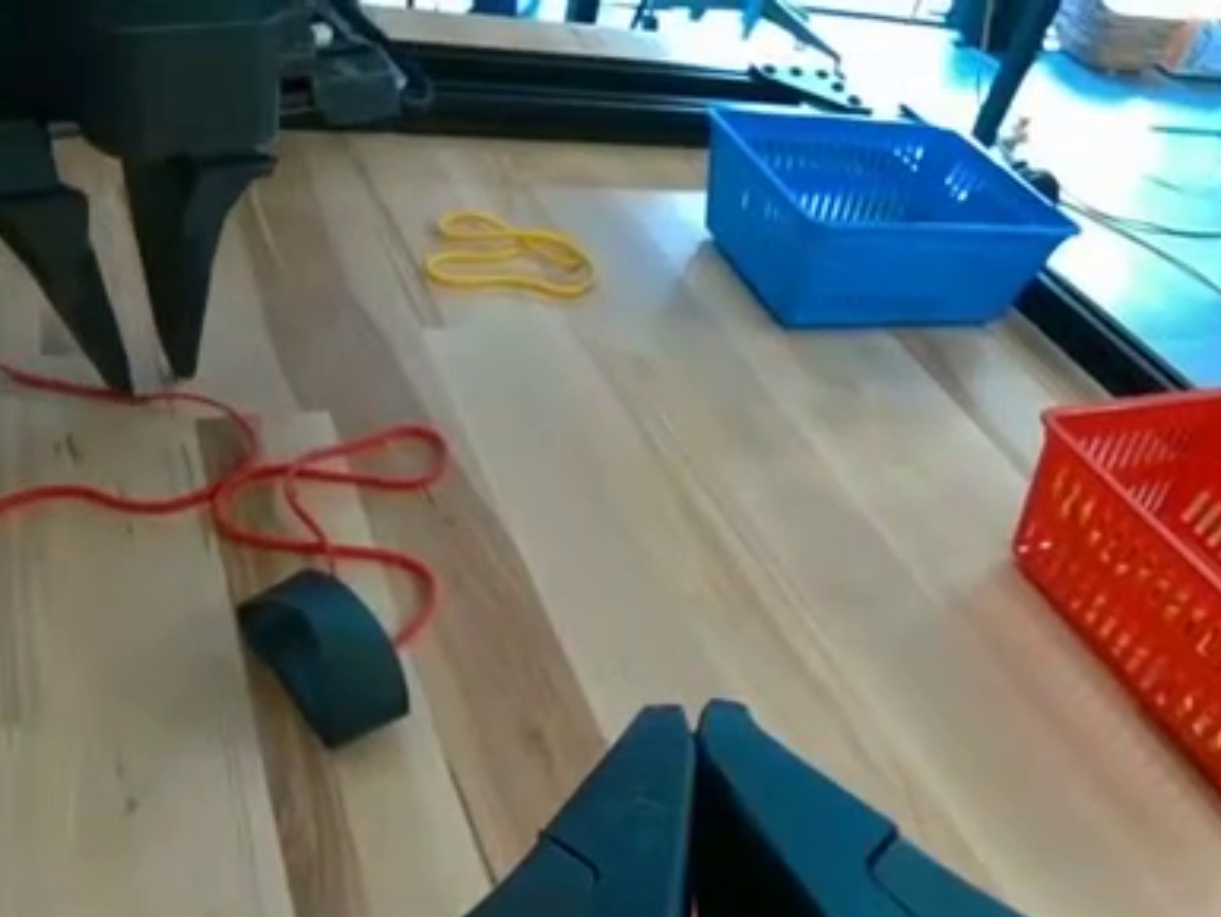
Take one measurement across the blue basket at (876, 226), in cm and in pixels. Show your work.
Real size ≈ 16.5 cm
Opposite edges: (710, 215), (1074, 233)
Apparent size = √((1074 − 710)² + (233 − 215)²) = 364 px
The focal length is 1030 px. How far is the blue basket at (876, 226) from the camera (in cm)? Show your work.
Depth = focal length × real size / apparent size = 1030 × 16.5 / 364 = 46.7 cm
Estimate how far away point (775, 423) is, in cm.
40.8
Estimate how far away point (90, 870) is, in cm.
22.5
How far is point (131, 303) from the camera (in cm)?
37.4
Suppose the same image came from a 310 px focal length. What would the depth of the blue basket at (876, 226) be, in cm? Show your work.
Depth = focal length × real size / apparent size = 310 × 16.5 / 364 = 14.1 cm
